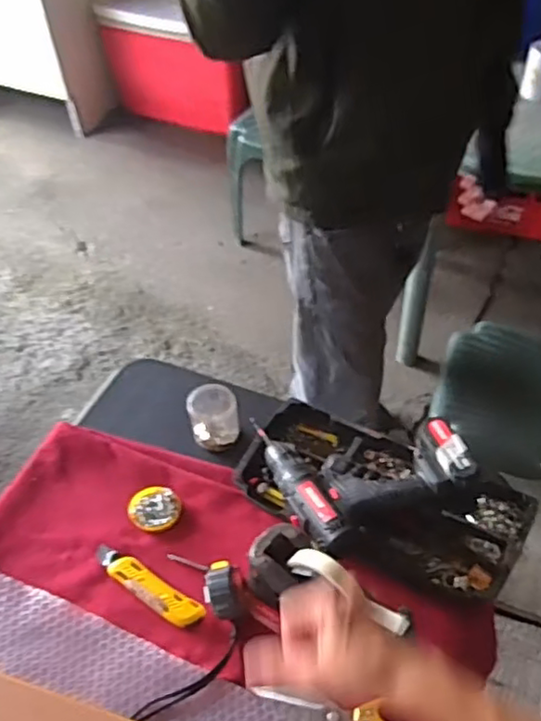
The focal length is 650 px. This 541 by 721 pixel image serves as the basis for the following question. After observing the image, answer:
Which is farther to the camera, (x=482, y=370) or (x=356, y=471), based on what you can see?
(x=482, y=370)

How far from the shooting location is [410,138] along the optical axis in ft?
3.32

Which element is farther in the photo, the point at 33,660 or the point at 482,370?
the point at 482,370

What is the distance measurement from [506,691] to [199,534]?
36.91 inches

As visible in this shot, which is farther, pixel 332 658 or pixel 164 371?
pixel 164 371

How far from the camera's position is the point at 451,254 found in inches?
99.47

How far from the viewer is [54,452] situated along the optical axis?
2.924 ft

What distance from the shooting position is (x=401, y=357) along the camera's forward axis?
2088 mm

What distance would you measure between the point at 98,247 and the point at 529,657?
6.728ft

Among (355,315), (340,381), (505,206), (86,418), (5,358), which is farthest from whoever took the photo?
(505,206)

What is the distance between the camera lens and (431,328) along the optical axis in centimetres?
210.3

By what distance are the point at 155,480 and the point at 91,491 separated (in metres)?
0.08

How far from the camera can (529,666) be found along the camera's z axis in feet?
4.53

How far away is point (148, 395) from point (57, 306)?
1.53 metres

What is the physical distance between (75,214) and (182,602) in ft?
7.47

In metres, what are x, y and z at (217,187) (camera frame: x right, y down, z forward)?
(-0.198, -0.664, 2.881)

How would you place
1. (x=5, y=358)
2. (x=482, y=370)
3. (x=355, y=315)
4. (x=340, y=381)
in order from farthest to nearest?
1. (x=5, y=358)
2. (x=482, y=370)
3. (x=340, y=381)
4. (x=355, y=315)

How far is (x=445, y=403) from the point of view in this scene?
1.42 metres

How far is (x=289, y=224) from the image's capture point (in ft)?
3.71

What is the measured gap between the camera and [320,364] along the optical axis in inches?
48.24

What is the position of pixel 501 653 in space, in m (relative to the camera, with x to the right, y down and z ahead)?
(0.557, 0.701, 1.411)

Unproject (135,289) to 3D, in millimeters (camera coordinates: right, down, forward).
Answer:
(-465, -225, 2451)

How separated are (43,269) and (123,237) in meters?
0.32
